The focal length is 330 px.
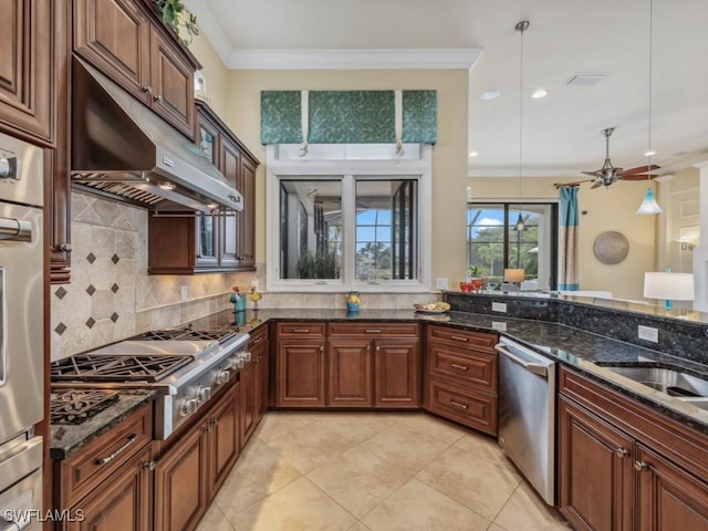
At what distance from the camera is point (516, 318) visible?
296 cm

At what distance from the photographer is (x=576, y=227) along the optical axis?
6660mm

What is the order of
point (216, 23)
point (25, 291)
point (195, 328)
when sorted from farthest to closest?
point (216, 23) > point (195, 328) > point (25, 291)

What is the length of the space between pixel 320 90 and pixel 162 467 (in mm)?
3419

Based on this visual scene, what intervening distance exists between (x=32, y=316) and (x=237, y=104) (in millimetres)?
3296

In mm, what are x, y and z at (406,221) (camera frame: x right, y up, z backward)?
(572, 476, -3613)

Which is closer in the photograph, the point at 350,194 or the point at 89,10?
the point at 89,10

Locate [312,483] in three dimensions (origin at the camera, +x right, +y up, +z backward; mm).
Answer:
(-260, -1370, -2080)

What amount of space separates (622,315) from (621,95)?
3411mm

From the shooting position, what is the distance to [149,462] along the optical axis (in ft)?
4.12

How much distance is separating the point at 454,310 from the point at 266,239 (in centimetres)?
208

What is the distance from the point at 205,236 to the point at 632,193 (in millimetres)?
8294

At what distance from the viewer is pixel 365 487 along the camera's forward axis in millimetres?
2057

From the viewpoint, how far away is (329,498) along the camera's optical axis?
1.96 m

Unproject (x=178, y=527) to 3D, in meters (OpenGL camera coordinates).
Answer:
(-0.77, -1.14, -1.45)

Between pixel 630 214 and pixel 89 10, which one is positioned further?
pixel 630 214

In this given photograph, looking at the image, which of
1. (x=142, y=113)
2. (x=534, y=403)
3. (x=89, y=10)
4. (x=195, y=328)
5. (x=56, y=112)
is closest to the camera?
(x=56, y=112)

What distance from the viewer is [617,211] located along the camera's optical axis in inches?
271

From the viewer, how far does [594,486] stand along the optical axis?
60.7 inches

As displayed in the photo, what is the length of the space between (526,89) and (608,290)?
5110mm

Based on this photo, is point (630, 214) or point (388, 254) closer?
point (388, 254)

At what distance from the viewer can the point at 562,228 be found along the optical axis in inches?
263

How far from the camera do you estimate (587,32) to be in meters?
2.96
